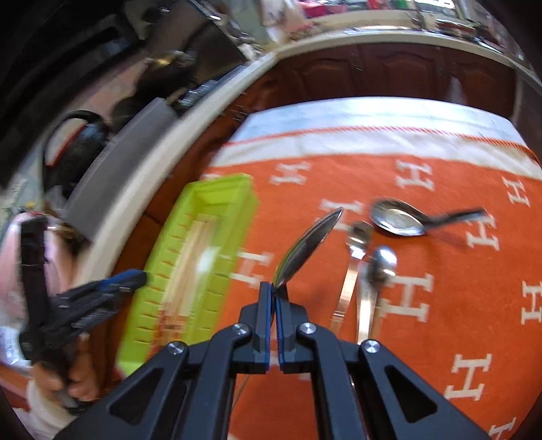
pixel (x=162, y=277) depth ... 261 mm
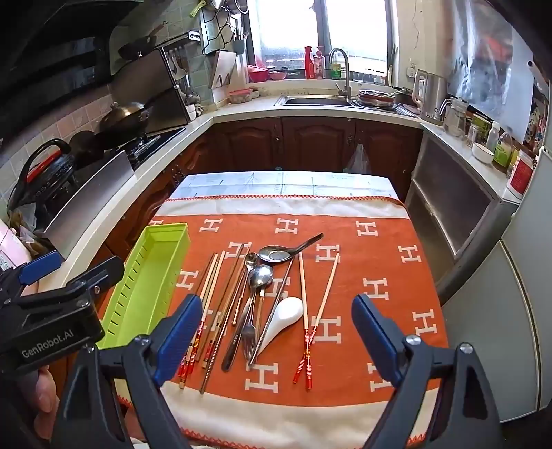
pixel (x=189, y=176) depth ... 668 mm
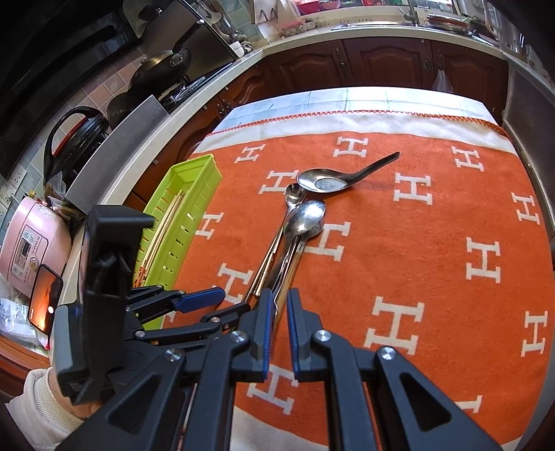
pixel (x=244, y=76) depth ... 628 mm
